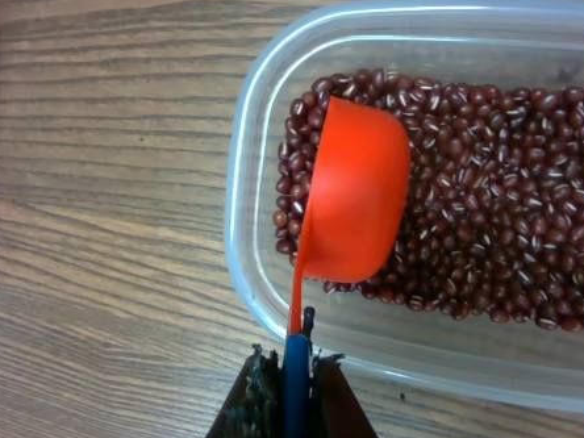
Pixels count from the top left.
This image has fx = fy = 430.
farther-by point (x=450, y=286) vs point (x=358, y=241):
3.4 cm
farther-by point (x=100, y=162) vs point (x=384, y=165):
10.5 cm
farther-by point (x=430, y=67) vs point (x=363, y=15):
6.1 cm
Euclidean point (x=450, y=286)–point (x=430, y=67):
9.6 cm
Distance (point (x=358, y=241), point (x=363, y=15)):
6.8 cm
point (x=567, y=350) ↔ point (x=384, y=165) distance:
13.6 cm
